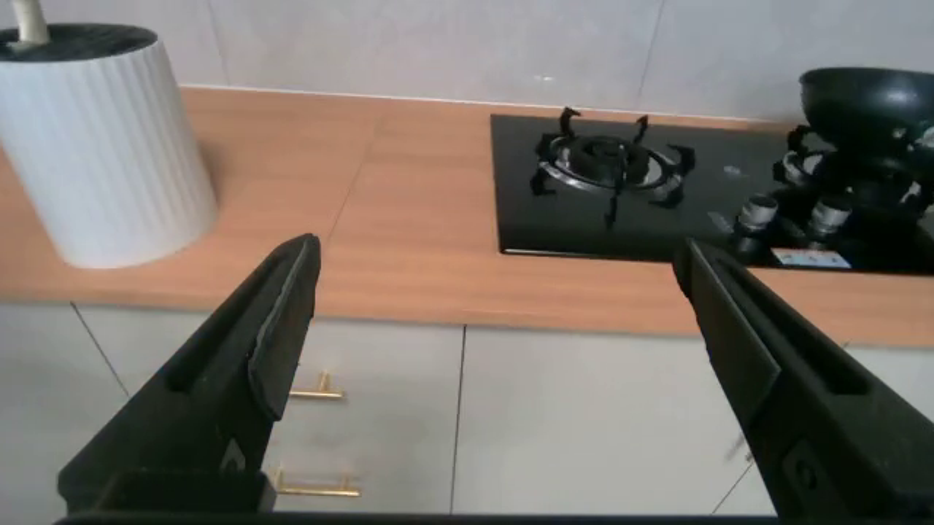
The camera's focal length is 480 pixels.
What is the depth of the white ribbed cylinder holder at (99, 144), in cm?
42.8
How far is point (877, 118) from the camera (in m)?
0.572
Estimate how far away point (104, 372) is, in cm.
54.6
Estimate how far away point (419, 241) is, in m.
0.536
